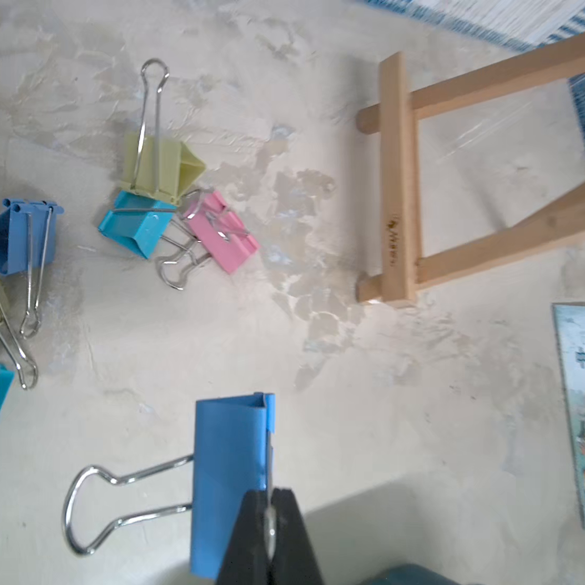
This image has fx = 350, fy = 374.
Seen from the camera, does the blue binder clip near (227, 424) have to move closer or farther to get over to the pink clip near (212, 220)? Farther.
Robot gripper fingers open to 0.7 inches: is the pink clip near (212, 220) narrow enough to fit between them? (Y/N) N.
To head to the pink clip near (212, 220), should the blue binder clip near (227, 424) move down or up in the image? Up.
